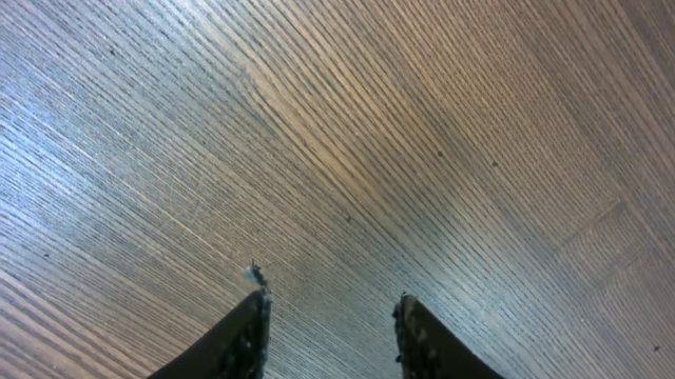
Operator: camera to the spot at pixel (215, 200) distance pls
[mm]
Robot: 143 millimeters
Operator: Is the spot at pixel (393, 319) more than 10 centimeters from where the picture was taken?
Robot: Yes
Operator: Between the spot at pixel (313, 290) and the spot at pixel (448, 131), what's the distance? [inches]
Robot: 3.7 inches
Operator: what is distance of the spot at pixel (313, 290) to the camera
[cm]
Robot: 16.0 centimeters
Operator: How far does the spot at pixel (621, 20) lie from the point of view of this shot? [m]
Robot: 0.145 meters
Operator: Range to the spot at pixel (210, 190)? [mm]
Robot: 141 millimeters
